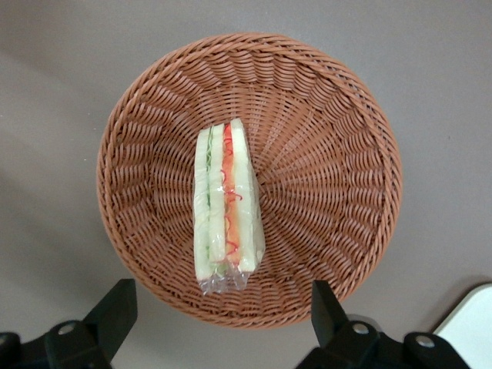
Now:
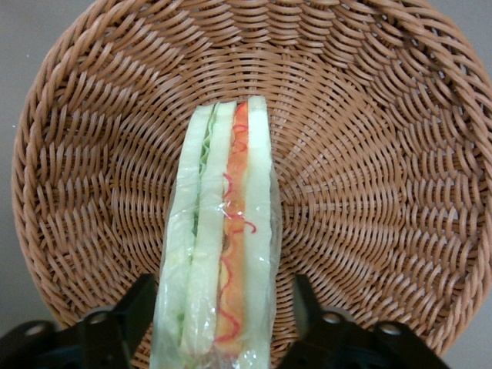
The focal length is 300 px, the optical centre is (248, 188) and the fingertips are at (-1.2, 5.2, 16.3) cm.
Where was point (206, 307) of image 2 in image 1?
[220, 239]
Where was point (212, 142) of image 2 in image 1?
[212, 152]
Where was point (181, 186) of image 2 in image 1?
[197, 181]
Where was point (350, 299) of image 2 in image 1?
[322, 241]
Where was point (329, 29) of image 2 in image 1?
[274, 71]
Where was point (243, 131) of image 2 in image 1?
[229, 142]
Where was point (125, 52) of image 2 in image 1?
[152, 105]
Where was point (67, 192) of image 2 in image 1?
[128, 196]
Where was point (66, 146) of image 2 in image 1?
[124, 167]
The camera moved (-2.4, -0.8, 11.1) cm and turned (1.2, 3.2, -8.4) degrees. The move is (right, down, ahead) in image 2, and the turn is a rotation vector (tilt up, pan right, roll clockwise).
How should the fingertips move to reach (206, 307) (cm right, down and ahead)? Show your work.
Match in image 1: (220, 239)
Lens distortion: small
Without the rotation = (220, 239) rotated by (-1.2, -3.2, 8.4) degrees = (195, 240)
Parallax in y = 240 - 307 = -67 px
Pixels from centre = 240 - 188 = 52 px
Depth = (focal length * move down - pixels from centre * move ahead) / parallax = (300 * (-0.8) - 52 * 11.1) / (-67) = (-240 - 577.2) / (-67) = -817.2 / (-67) = 12.2 cm
Right of the camera = (x - centre x) * depth / focal length = (206 - 248) * 12.2 / 300 = -1.7 cm
Down from the camera = (y - centre y) * depth / focal length = (307 - 188) * 12.2 / 300 = 4.8 cm
Offset = (right, down, depth) - fingertips = (-1.7, 4.8, 12.2) - (-1.2, 5.2, 16.3) = (-0.5, -0.4, -4.1) cm
Between the fingers? maybe
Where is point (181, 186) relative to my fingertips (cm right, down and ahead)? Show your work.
Match in image 1: (197, 181)
Lens distortion: small
Without the rotation = (197, 181) rotated by (-1.2, -3.2, 8.4) degrees = (181, 179)
Parallax in y = 179 - 186 = -7 px, too small to triangulate
Depth by eye: about 15.6 cm
Right of the camera = (x - centre x) * depth / focal length = (181 - 248) * 15.6 / 300 = -3.5 cm
Down from the camera = (y - centre y) * depth / focal length = (186 - 188) * 15.6 / 300 = -0.1 cm
Offset = (right, down, depth) - fingertips = (-3.5, -0.1, 15.6) - (-1.2, 5.2, 16.3) = (-2.3, -5.3, -0.7) cm
Between the fingers? no
